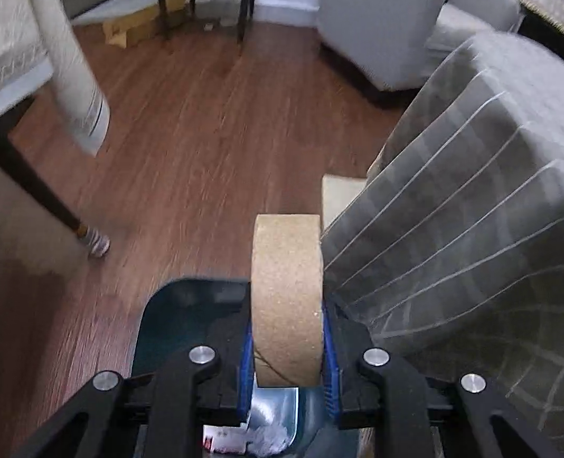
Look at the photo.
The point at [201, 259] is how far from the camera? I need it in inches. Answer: Relative to the camera, the point at [201, 259] sits at a depth of 25.9 inches.
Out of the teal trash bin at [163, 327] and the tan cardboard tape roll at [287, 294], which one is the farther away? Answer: Comparing how far the teal trash bin at [163, 327] and the tan cardboard tape roll at [287, 294] are from the camera, the farther is the teal trash bin.
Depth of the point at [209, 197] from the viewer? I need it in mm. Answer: Measured from the camera, the point at [209, 197] is 749 millimeters away.
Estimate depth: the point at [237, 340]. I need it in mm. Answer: Seen from the camera, the point at [237, 340] lies at a depth of 86 millimeters.
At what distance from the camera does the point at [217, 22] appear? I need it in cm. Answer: The camera is separated from the point at [217, 22] by 136.7 centimeters.
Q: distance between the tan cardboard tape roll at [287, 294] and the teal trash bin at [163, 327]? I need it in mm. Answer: The teal trash bin at [163, 327] lies at a distance from the tan cardboard tape roll at [287, 294] of about 319 millimeters.
